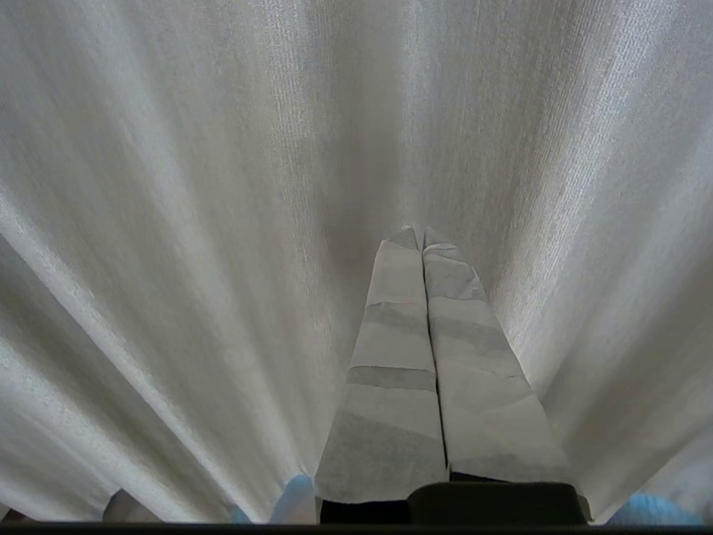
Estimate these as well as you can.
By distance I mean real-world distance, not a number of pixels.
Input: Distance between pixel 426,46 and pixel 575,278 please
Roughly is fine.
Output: 0.20 m
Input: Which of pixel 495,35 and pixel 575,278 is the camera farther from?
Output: pixel 575,278
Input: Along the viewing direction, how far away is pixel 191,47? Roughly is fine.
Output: 0.26 m
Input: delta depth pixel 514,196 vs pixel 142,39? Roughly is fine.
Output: 0.05 m
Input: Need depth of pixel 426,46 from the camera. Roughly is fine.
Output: 0.26 m
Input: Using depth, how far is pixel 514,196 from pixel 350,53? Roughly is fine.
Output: 0.14 m
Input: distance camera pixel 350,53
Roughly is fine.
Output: 0.26 m
